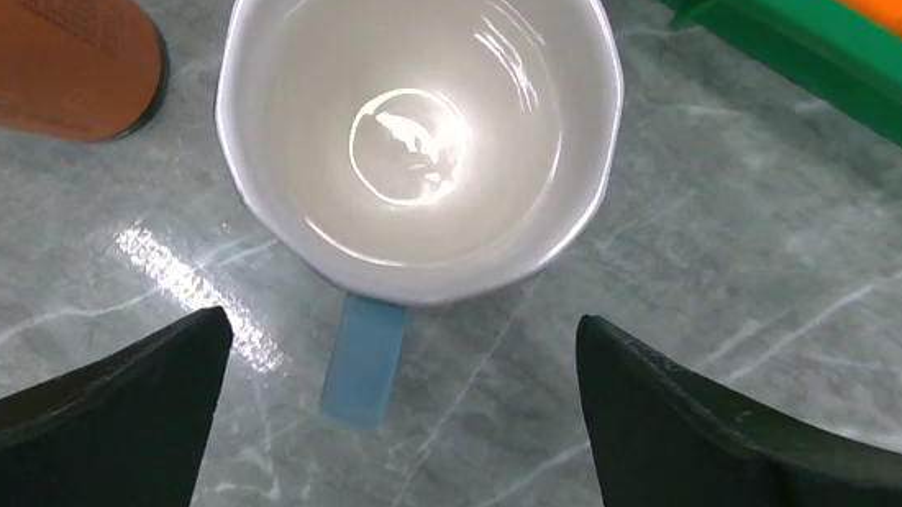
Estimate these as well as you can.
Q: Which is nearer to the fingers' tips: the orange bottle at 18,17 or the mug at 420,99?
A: the mug
